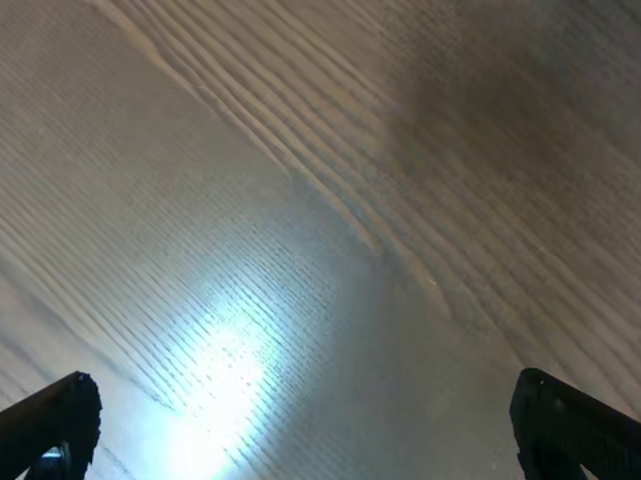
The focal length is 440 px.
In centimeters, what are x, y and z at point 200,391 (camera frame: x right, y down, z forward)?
(-8.6, 10.8, 30.5)

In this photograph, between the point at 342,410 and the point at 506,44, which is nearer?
the point at 506,44

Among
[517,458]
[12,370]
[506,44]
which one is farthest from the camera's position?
[12,370]

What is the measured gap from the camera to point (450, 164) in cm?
27.7

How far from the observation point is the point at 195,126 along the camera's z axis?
28.9 cm

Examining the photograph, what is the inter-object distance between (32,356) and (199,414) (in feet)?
0.449

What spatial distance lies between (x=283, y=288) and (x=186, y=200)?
9.0 cm

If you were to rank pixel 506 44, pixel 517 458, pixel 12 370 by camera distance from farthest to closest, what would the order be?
pixel 12 370, pixel 517 458, pixel 506 44

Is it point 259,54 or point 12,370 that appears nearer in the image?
point 259,54

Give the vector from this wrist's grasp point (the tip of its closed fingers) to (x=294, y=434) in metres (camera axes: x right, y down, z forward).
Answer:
(-0.012, 0.102, 0.206)

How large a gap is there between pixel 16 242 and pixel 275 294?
19.9 cm

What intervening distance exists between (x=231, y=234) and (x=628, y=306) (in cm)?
25.5

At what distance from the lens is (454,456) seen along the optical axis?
29.3 centimetres

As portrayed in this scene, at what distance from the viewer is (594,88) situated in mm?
267

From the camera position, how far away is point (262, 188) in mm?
289

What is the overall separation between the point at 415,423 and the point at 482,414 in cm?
4.4

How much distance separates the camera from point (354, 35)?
0.276 meters

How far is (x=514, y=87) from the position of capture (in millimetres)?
270

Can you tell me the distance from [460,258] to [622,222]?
0.098 metres

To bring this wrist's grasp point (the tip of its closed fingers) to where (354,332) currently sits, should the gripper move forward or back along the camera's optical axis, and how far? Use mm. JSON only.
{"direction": "forward", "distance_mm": 197}

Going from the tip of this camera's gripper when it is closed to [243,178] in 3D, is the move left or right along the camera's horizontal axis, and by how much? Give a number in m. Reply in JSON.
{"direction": "left", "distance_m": 0.045}

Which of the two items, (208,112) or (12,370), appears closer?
(208,112)

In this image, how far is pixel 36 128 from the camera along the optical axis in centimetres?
29.9

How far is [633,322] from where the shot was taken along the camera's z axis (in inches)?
10.89

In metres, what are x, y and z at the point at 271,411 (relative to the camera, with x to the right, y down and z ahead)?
(-0.034, 0.120, 0.301)

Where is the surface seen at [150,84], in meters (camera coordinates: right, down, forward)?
(-0.117, -0.106, 0.289)

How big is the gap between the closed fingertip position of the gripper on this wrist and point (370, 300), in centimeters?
19.8
